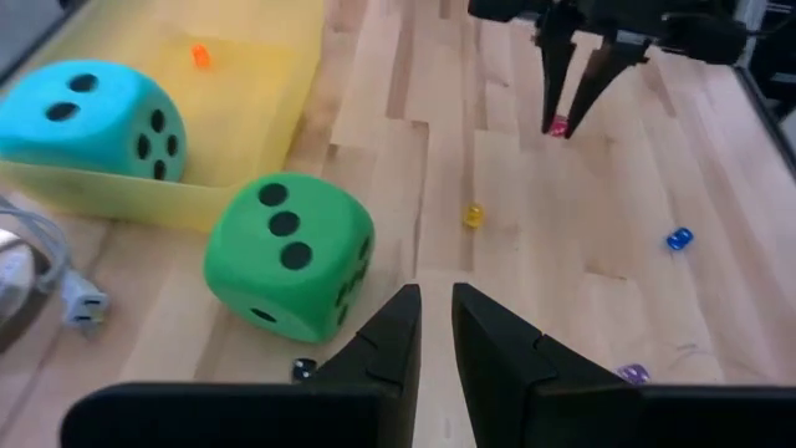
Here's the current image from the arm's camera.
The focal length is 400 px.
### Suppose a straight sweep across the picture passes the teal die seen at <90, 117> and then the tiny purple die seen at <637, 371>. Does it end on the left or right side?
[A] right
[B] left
A

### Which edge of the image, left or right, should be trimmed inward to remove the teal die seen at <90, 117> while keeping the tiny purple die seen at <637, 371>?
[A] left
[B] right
A

